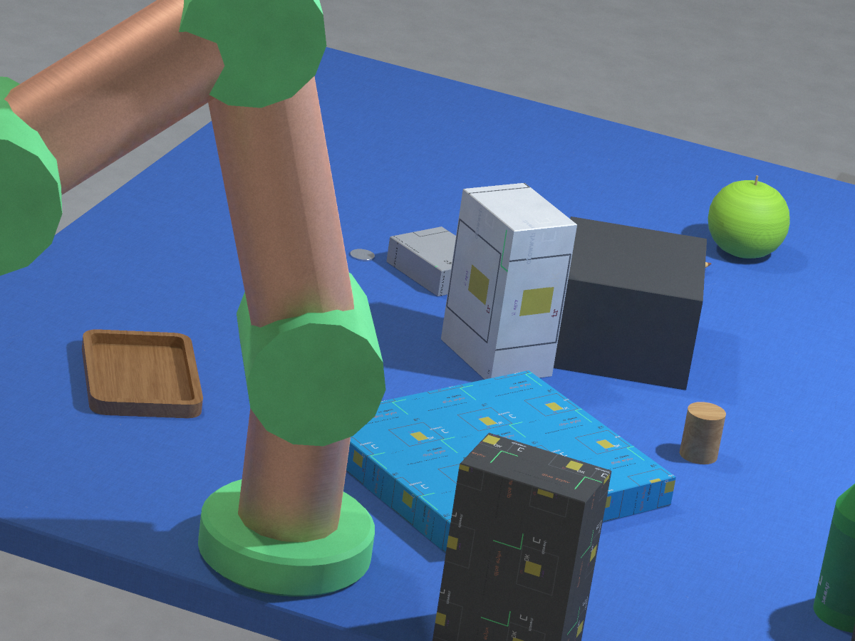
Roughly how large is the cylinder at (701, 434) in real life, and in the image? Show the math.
Physical size ≈ 5.5 cm
Opposite edges: (696, 462), (708, 402)
Apparent size = √((708 - 696)² + (462 - 402)²) = 61 px
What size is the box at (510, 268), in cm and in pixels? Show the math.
Physical size ≈ 18.4 cm
Opposite edges: (494, 377), (523, 183)
Apparent size = √((523 - 494)² + (377 - 183)²) = 196 px
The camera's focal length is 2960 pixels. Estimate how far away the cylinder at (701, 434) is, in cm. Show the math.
Depth = focal length · physical size / apparent size = 2960 · 5.5 / 61 = 266.9 cm
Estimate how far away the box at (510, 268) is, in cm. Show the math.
Depth = focal length · physical size / apparent size = 2960 · 18.4 / 196 = 277.9 cm
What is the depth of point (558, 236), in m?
2.692
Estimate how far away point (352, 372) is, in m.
2.278
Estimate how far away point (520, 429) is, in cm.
259.7
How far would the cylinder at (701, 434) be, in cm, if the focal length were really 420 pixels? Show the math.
Depth = focal length · physical size / apparent size = 420 · 5.5 / 61 = 37.9 cm
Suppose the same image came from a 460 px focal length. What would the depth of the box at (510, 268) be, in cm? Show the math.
Depth = focal length · physical size / apparent size = 460 · 18.4 / 196 = 43.2 cm
